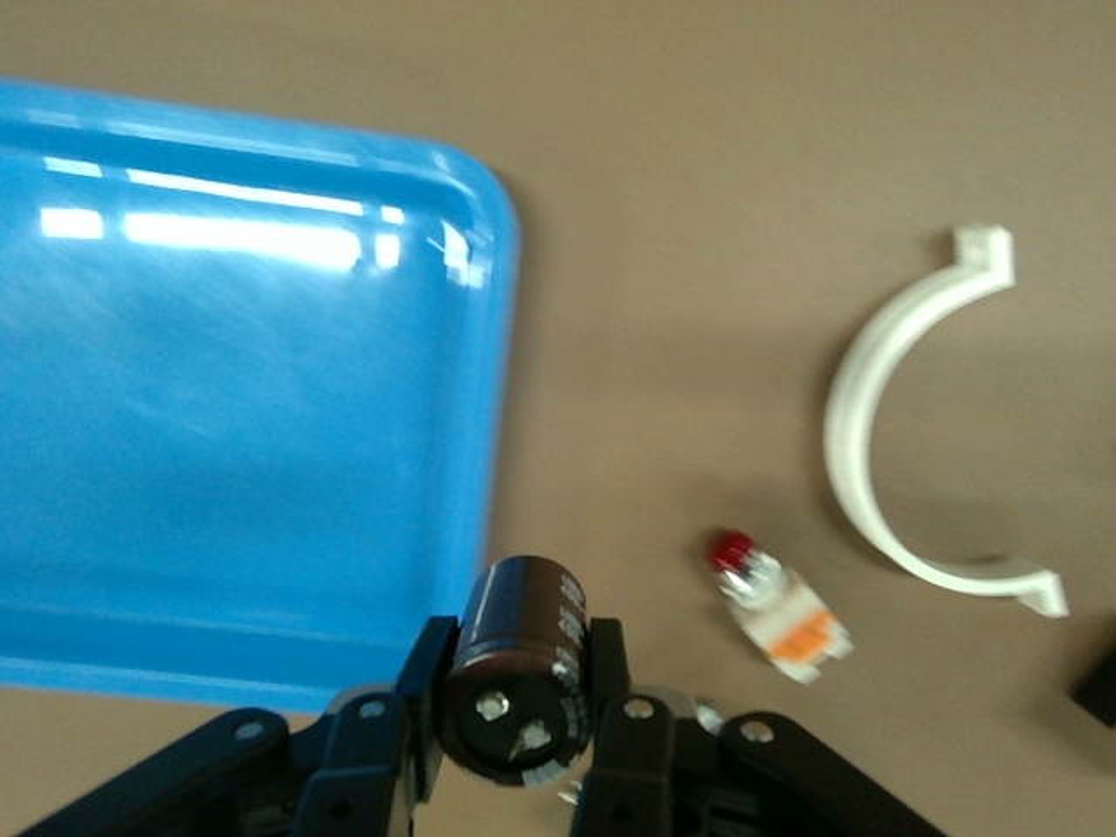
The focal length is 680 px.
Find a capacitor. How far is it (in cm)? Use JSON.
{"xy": [515, 670], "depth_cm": 12.3}
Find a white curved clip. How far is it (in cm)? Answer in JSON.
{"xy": [850, 429], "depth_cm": 31.6}
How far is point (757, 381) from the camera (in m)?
0.327
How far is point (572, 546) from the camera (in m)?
0.340
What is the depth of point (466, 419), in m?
0.298
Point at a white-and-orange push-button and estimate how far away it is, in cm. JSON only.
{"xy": [782, 614], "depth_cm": 32.2}
